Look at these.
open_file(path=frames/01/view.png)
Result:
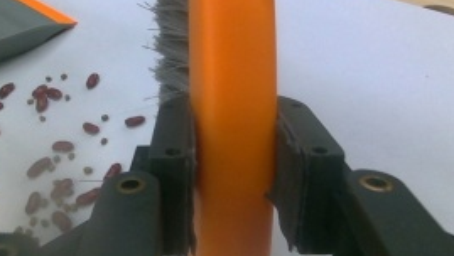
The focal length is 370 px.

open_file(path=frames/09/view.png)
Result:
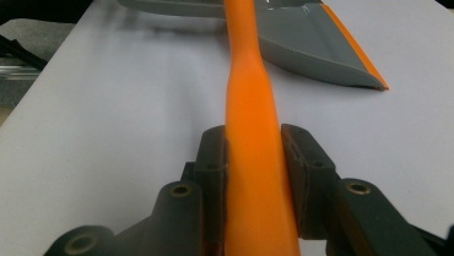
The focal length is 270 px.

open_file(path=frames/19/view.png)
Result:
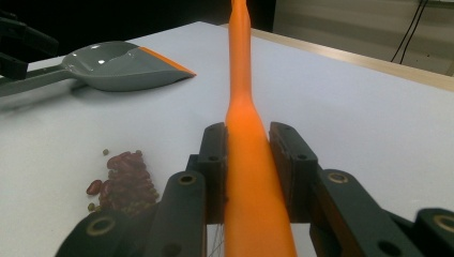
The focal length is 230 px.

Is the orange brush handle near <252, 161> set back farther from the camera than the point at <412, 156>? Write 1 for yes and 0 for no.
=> 0
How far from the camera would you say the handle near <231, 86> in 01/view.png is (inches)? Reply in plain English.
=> The range from the camera to the handle near <231, 86> in 01/view.png is 3 inches.
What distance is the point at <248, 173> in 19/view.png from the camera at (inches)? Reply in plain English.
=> As far as I can tell, the point at <248, 173> in 19/view.png is 3 inches from the camera.
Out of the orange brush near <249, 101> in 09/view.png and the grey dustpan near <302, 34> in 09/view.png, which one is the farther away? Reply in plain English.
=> From the camera's viewpoint, the farther of the orange brush near <249, 101> in 09/view.png and the grey dustpan near <302, 34> in 09/view.png is the grey dustpan.
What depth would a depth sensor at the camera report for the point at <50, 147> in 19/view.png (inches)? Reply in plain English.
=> The distance between the lens and the point at <50, 147> in 19/view.png is 9 inches.
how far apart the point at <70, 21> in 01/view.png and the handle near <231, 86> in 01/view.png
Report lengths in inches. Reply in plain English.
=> Measured in 3D, the distance from the point at <70, 21> in 01/view.png to the handle near <231, 86> in 01/view.png is 13 inches.
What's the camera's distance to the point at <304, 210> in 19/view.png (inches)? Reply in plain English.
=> Seen from the camera, the point at <304, 210> in 19/view.png lies at a depth of 3 inches.
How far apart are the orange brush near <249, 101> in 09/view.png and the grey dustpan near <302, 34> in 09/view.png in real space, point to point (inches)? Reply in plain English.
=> The straight-line distance between the orange brush near <249, 101> in 09/view.png and the grey dustpan near <302, 34> in 09/view.png is 9 inches.
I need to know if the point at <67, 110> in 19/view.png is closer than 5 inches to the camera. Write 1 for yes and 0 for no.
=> 0
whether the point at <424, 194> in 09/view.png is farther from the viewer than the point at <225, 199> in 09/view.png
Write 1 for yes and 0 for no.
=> 1
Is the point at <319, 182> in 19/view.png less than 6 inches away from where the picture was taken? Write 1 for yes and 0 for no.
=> 1
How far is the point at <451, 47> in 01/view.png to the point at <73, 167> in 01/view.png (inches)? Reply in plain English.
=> In the real scene, the point at <451, 47> in 01/view.png and the point at <73, 167> in 01/view.png are separated by 12 inches, point to point.
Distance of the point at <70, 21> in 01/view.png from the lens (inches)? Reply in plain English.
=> The image puts the point at <70, 21> in 01/view.png at a depth of 14 inches.
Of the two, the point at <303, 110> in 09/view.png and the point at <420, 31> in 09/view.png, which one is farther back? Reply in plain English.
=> Of the two, the point at <303, 110> in 09/view.png and the point at <420, 31> in 09/view.png, the farther is the point at <420, 31> in 09/view.png.
